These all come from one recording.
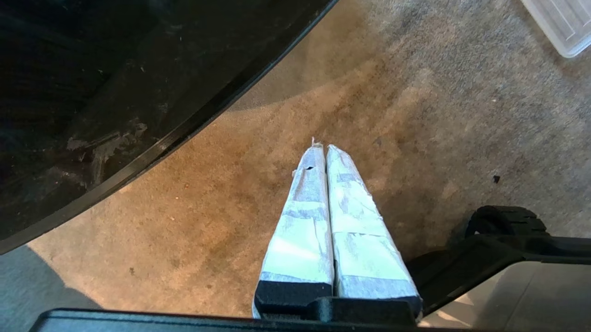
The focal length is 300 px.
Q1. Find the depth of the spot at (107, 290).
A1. About 620 millimeters.

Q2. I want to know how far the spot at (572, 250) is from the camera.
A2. About 350 millimeters.

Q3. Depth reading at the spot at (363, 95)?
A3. About 539 millimeters.

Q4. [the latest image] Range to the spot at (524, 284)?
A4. About 334 millimeters.

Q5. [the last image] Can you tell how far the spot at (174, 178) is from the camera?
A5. About 576 millimeters.

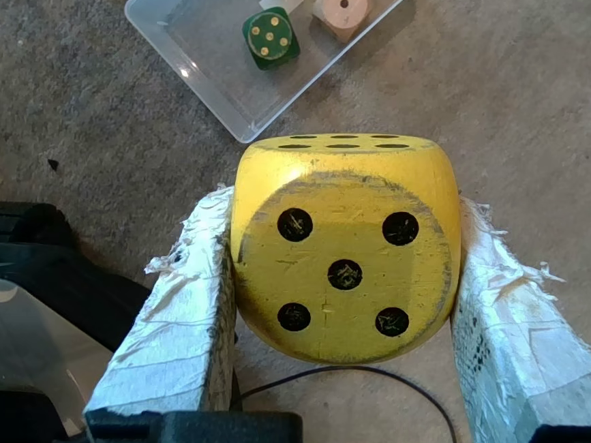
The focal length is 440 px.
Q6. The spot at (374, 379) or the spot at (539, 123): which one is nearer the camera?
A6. The spot at (539, 123).

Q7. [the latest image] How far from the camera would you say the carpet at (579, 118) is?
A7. About 520 millimeters.

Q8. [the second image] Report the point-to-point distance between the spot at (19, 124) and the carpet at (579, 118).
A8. About 682 millimeters.

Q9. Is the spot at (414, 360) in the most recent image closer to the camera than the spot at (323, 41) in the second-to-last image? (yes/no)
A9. No.

